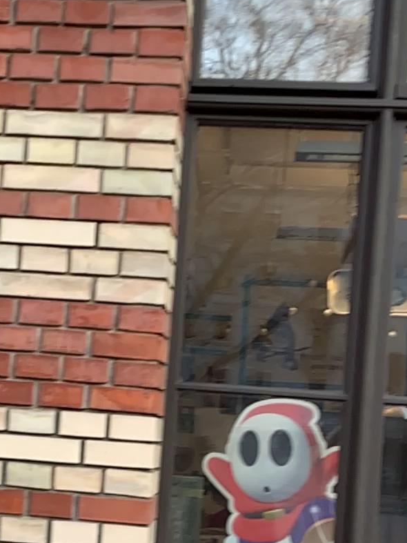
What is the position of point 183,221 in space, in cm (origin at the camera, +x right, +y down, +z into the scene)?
(-6, -14, 302)

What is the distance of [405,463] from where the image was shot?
303 cm

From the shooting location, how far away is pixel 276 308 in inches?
121

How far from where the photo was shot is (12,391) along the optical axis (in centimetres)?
276

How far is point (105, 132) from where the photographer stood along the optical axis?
112 inches

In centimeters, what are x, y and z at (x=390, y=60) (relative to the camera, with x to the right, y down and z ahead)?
(51, -58, 316)

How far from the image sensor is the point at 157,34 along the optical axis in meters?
2.89

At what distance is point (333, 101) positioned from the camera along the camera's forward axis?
10.1ft

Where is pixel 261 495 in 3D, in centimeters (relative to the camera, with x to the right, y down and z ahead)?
(17, 64, 315)

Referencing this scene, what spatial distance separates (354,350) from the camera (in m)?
3.01

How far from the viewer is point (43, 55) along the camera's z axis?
287 cm

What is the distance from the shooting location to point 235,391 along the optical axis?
9.95ft
